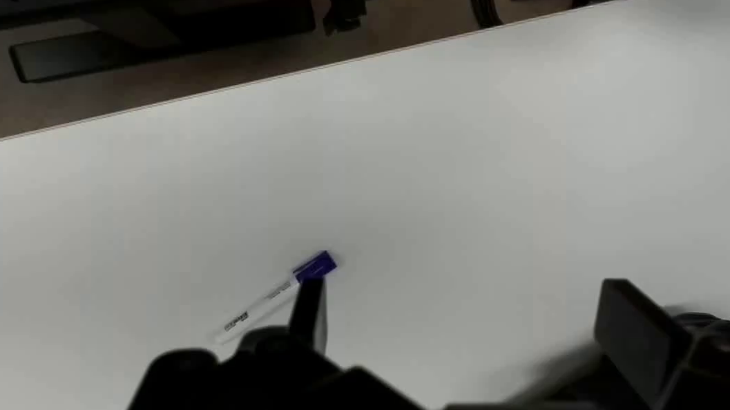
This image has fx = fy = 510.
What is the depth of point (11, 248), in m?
0.427
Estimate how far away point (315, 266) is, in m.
0.474
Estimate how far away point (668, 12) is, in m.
0.489
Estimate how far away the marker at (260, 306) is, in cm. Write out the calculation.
Physical span ≈ 13.5 cm
Edge pixels: (215, 339), (331, 257)
Span in the image = sqrt((331 - 215)^2 + (339 - 257)^2) = 142 px
Depth = focal length * physical span / span in the image = 510 * 13.5 / 142 = 48.5 cm
